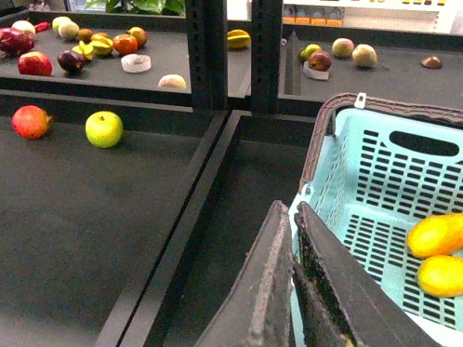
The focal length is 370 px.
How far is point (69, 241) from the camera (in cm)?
64.1
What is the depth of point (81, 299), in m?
0.546
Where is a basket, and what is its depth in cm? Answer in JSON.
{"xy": [386, 171], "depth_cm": 65.1}
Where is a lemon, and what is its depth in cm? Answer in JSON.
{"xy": [445, 275], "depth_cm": 52.6}
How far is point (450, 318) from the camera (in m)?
0.513
